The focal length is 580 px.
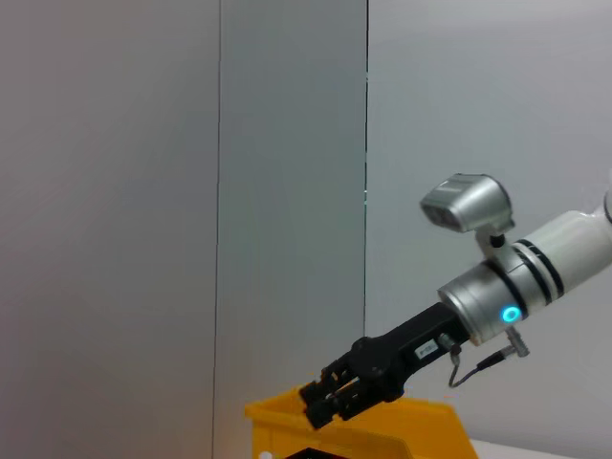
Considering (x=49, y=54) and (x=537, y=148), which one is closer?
(x=49, y=54)

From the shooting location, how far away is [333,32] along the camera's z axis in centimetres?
92.0

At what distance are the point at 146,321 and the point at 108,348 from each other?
0.050m

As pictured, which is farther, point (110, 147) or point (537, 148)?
point (537, 148)

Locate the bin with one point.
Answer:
[402, 430]

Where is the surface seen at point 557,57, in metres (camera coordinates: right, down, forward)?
(0.391, -0.265, 0.894)

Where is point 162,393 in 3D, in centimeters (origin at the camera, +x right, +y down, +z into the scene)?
(-14.2, 16.7, 60.4)

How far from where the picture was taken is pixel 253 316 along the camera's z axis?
2.419 ft

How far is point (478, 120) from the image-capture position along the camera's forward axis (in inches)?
37.11

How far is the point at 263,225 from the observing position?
755mm

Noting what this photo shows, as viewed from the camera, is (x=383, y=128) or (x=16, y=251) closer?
(x=16, y=251)

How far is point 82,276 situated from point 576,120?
2.413 feet

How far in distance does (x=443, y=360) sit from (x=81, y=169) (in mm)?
667

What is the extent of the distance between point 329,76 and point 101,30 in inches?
17.49

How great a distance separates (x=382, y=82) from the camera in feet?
3.339

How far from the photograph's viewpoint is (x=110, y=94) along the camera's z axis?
1.774 feet

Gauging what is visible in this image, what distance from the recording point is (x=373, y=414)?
0.675m

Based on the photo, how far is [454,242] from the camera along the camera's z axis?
95.3 cm
